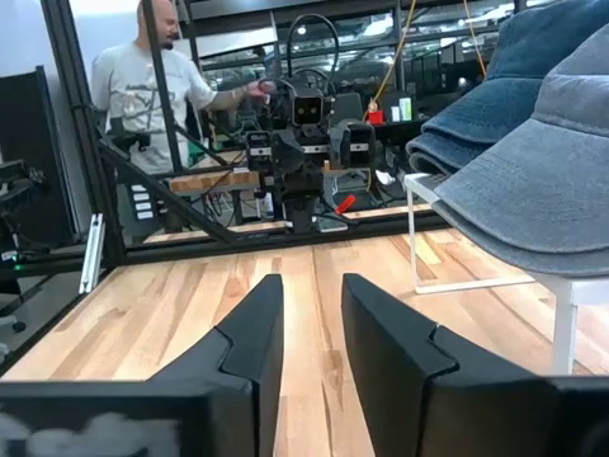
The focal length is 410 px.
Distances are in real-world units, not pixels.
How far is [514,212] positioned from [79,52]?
721 mm

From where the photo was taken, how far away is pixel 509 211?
0.737ft

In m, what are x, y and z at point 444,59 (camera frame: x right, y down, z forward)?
(1.370, -1.663, 4.092)

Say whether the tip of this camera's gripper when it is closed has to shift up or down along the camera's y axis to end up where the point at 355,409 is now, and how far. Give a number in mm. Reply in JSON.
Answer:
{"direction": "down", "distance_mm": 138}

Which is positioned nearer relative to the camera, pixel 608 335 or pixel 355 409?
pixel 355 409

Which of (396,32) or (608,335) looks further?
(396,32)

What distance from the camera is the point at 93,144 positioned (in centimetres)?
70.2

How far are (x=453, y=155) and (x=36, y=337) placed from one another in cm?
56.2

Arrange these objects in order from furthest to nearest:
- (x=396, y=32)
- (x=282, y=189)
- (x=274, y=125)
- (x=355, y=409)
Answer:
(x=396, y=32) > (x=282, y=189) > (x=274, y=125) > (x=355, y=409)

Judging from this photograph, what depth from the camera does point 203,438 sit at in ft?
0.12

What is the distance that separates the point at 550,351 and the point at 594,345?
0.04 meters

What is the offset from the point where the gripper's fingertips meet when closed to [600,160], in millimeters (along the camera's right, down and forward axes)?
(143, -52, 102)

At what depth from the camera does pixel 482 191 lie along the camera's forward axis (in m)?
0.24

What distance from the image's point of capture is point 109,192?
736 mm

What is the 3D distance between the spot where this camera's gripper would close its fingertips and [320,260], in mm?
591

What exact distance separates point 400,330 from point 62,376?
1.603 feet

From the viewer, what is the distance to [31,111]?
7.840 ft

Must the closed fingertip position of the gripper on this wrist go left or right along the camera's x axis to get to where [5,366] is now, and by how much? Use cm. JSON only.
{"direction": "left", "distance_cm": 36.4}

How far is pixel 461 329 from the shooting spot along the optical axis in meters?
0.46

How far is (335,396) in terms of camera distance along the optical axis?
0.38 meters

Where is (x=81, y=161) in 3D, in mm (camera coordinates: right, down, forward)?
(-394, -118, 705)

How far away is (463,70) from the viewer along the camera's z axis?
13.552 feet

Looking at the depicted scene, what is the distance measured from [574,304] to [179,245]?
719 mm

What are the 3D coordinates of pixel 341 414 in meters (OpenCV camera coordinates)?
(0.031, 0.158, 0.352)

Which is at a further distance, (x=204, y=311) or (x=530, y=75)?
(x=204, y=311)

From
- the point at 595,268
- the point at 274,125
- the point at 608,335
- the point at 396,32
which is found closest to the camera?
the point at 595,268

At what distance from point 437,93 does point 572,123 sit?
4.32 meters
